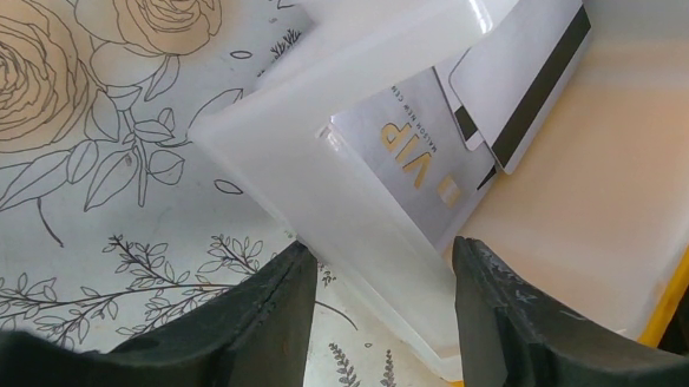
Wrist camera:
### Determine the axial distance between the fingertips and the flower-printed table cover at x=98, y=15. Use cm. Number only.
2.4

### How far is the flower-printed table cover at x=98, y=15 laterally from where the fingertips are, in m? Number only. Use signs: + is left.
0.067

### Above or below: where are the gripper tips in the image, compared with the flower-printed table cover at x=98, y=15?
below

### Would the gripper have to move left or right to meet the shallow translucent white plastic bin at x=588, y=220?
right

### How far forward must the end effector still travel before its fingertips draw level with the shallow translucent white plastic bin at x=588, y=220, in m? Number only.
0.024

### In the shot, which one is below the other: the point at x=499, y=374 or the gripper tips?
the point at x=499, y=374

